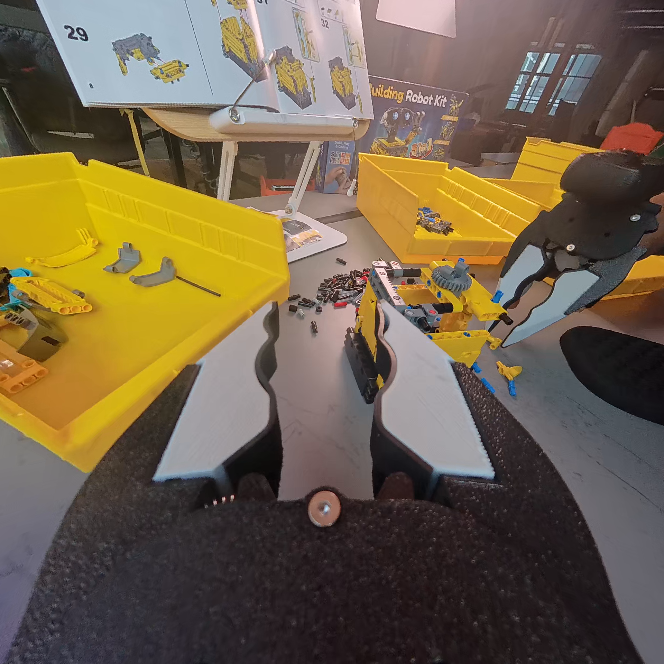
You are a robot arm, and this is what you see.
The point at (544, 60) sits 3.289 metres from the camera.
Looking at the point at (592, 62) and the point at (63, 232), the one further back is the point at (592, 62).
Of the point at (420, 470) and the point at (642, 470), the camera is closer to the point at (420, 470).
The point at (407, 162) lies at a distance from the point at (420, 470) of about 0.680 metres.
